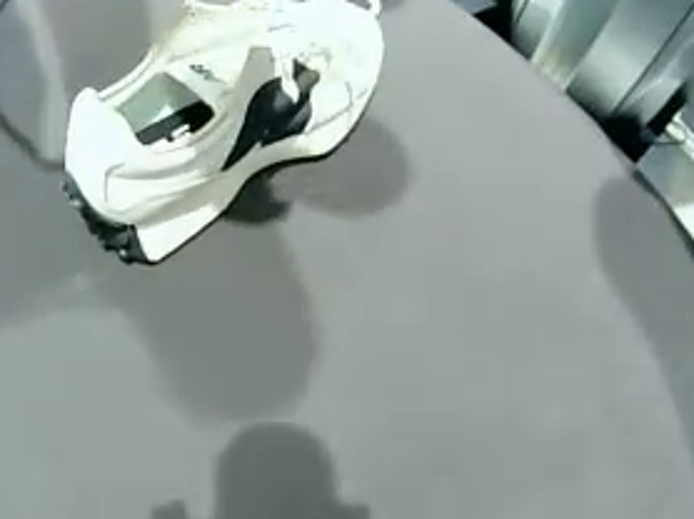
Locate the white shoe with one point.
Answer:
(218,113)

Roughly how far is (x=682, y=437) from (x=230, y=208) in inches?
16.35

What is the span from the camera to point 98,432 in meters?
0.285

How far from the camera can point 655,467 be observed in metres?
0.352

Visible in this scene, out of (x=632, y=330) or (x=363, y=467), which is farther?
(x=632, y=330)

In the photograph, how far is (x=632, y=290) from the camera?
0.419m

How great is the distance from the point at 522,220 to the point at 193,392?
0.290 meters

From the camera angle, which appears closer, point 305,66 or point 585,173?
point 305,66

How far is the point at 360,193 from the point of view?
0.401 m

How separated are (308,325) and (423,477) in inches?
4.89

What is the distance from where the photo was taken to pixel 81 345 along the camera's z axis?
307 mm

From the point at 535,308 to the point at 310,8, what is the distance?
0.284 m

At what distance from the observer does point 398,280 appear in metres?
0.373

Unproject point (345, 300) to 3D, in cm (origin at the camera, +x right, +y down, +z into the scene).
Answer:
(-0.1, 2.8, 35.8)

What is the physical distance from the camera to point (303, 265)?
0.364 m

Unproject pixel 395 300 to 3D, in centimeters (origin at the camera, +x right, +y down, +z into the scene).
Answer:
(3.4, 2.8, 36.6)

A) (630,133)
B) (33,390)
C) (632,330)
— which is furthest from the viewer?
(630,133)

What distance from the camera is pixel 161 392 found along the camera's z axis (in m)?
0.305
